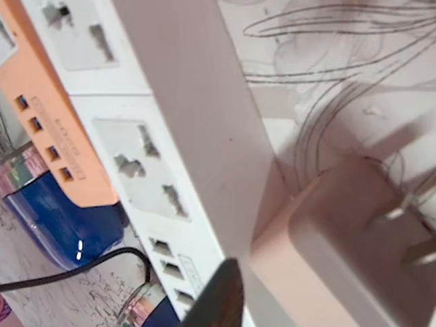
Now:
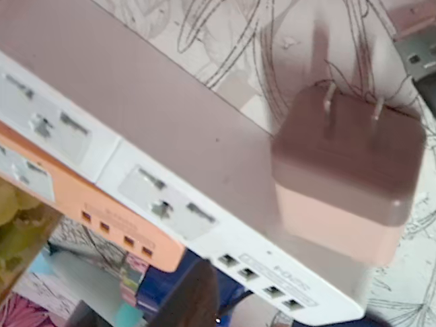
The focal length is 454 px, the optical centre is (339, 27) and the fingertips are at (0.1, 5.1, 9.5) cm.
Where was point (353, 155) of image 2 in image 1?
[381, 260]
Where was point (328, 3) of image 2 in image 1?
out of view
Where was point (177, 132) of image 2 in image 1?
[201, 113]
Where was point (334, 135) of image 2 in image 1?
[372, 229]
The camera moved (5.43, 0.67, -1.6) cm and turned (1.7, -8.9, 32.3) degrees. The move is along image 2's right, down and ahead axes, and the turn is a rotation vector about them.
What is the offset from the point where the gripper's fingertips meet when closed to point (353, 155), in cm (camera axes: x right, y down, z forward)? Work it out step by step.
Same point in image 1: (381, 260)
Lens distortion: small
Without the rotation = (381, 260) rotated by (-1.7, 8.9, -32.3) degrees = (583, 206)
Parallax in x = 583 - 353 = 230 px
Pixels from centre = 583 - 339 = 244 px
Depth = (focal length * move right - pixels from centre * move ahead) / parallax = (454 * 5.43 - 244 * (-1.6)) / 230 = (2465.22 - (-390.4)) / 230 = 2855.62 / 230 = 12.4 cm
Right of the camera: about 0.4 cm
Down from the camera: about 3.3 cm
Offset = (right, down, depth) - fingertips = (0.4, 3.3, 12.4) - (0.1, 5.1, 9.5) = (0.3, -1.8, 2.9) cm
Is that point where the fingertips would close? no
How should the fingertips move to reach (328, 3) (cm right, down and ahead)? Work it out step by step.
Same point in image 1: out of view, so can't triangulate
Estimated depth: about 12.3 cm
Right of the camera = (x - centre x) * depth / focal length = (328 - 339) * 12.3 / 454 = -0.3 cm
Down from the camera = (y - centre y) * depth / focal length = (3 - 27) * 12.3 / 454 = -0.7 cm
Offset = (right, down, depth) - fingertips = (-0.3, -0.7, 12.3) - (0.1, 5.1, 9.5) = (-0.4, -5.8, 2.8) cm
Is that point where the fingertips would close? no
